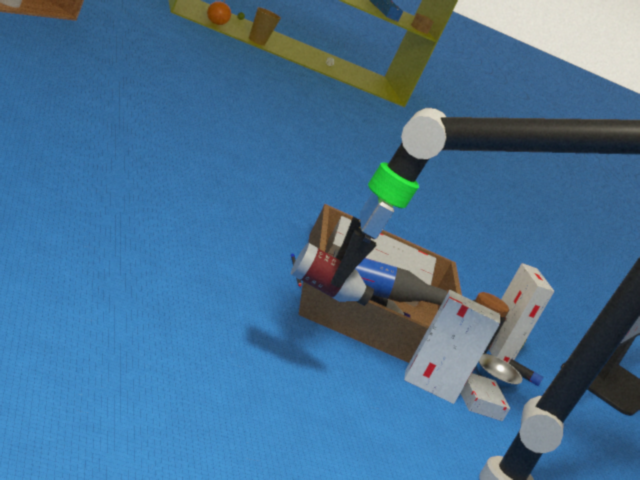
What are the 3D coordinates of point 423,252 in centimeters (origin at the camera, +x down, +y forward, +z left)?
(2.6, 235.9, -21.3)

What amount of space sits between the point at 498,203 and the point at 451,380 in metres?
1.387

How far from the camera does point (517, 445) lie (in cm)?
171.3

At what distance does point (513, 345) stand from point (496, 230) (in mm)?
840

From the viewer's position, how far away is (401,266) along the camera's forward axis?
7.267 ft

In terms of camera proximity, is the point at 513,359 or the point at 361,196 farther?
the point at 361,196

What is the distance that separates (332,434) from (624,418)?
800mm

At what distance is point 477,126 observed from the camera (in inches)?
63.51

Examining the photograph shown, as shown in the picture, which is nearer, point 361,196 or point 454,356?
point 454,356

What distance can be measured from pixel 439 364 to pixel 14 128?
0.923 metres

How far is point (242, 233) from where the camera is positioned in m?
2.212

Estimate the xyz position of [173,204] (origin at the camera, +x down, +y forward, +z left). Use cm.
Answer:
(-6.8, 218.9, 28.0)

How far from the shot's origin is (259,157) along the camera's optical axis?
2.671 m

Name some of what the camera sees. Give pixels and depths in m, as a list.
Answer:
- battery [526, 372]: 2.175 m

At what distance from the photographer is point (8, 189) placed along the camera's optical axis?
192.9 cm

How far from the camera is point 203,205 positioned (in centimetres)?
225.2

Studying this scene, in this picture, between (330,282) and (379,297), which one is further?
(379,297)

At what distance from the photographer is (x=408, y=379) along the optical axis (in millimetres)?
1945
